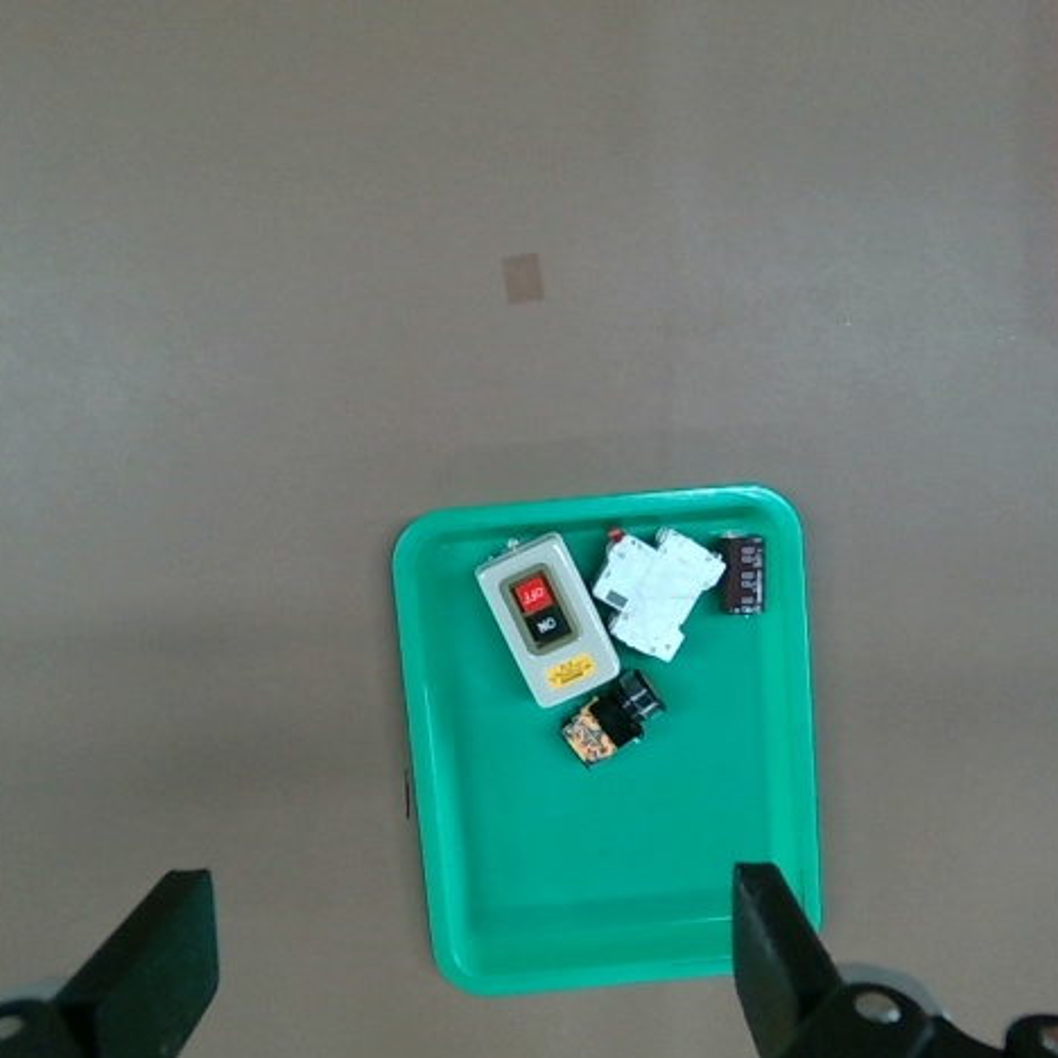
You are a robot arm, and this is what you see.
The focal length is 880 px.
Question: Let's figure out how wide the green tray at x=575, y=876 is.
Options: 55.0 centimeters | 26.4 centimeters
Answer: 26.4 centimeters

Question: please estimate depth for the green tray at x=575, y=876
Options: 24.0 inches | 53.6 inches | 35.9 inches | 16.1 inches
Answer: 24.0 inches

